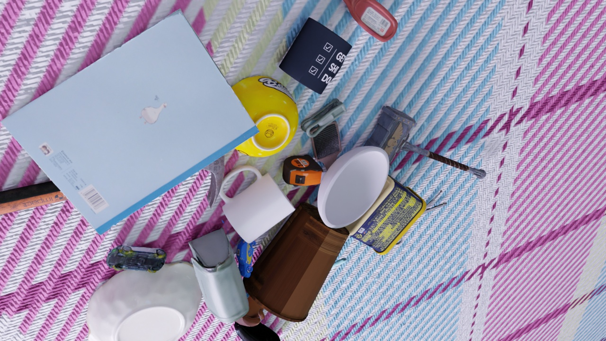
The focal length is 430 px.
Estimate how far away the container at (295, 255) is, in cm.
75.8
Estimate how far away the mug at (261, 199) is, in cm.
68.7
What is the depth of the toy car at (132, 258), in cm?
67.4
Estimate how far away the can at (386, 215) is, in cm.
81.3
